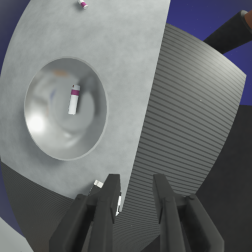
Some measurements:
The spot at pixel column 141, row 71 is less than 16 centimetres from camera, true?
No.

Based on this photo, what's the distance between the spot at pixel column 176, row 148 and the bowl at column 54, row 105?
25 centimetres.

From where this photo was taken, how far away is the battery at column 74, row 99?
20 centimetres.

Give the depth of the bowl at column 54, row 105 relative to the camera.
22 centimetres.

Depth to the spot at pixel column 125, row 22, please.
18 centimetres.

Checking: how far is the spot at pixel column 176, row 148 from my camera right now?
22 centimetres.

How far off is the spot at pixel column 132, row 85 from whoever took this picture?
21 centimetres.

